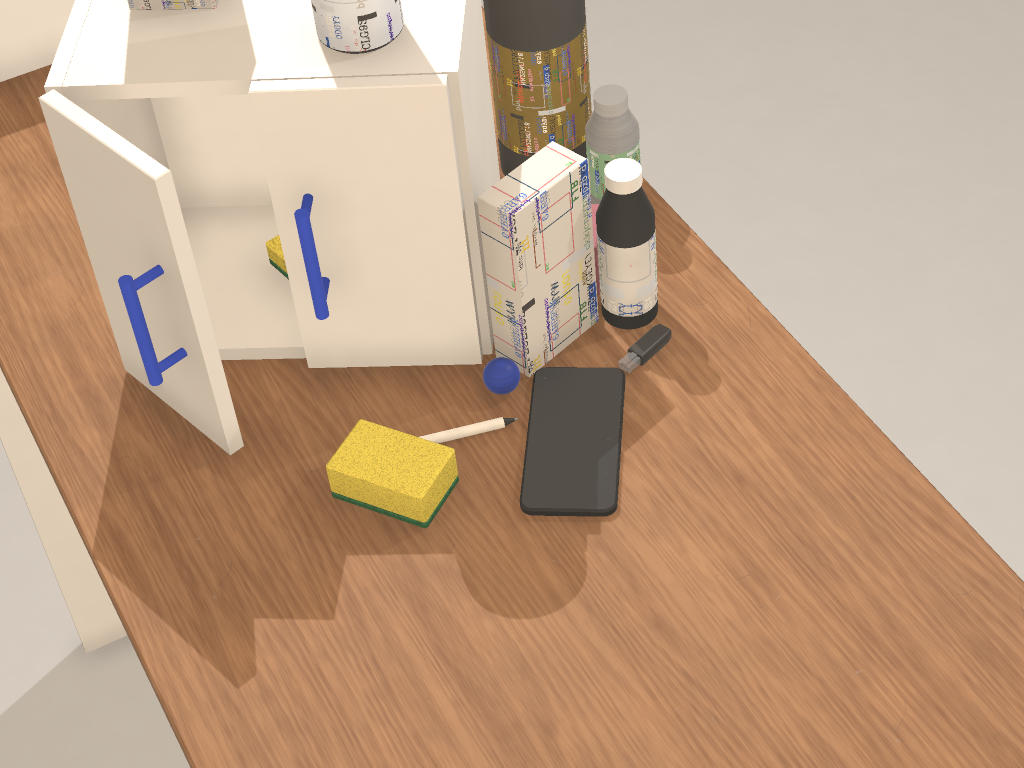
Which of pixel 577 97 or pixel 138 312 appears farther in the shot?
pixel 577 97

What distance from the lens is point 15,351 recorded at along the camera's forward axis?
1646 millimetres

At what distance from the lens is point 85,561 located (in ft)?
7.920

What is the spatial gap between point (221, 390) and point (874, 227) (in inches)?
67.62

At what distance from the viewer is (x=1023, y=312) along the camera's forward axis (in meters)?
2.830

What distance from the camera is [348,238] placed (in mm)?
1492

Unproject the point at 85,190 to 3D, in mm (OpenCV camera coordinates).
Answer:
(-325, -147, 1445)

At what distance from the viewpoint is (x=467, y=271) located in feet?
4.958

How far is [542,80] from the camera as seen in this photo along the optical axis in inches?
65.05

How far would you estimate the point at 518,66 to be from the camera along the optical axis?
1645 millimetres

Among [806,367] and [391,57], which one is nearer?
[391,57]

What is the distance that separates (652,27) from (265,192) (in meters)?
1.812

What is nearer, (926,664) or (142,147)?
(926,664)

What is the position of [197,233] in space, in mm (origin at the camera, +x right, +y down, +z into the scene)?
(-285, -136, 1717)

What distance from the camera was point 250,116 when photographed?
1664 millimetres

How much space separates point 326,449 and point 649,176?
5.496 feet

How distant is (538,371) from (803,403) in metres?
0.218

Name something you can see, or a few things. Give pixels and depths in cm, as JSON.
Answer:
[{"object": "sponge", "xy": [393, 473], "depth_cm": 146.0}, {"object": "plug", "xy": [645, 347], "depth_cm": 157.1}]
